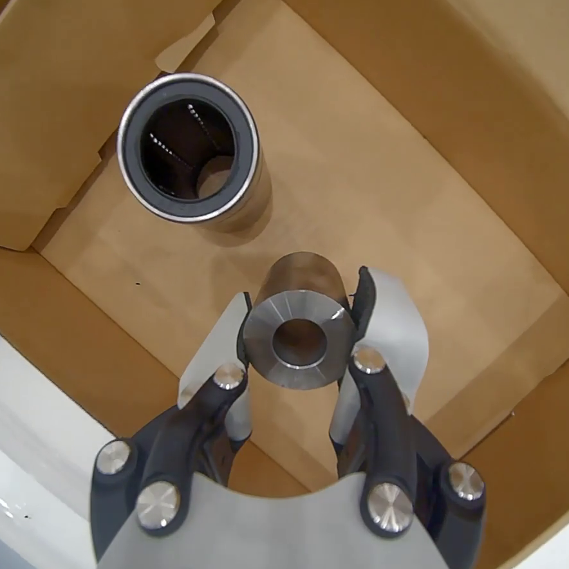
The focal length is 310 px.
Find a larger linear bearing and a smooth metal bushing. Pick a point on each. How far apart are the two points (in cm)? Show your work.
Larger linear bearing: pixel (189, 155), depth: about 14.4 cm
Smooth metal bushing: pixel (299, 348), depth: about 10.5 cm
Offset in the image plane: about 9.7 cm
Depth offset = 14.4 - 10.5 = 3.9 cm
Total distance = sqrt(offset in the image plane^2 + depth offset^2) = sqrt(9.7^2 + 3.9^2) = 10.5 cm
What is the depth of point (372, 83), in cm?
15.9
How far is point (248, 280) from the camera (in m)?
0.180
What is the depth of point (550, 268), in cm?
16.8
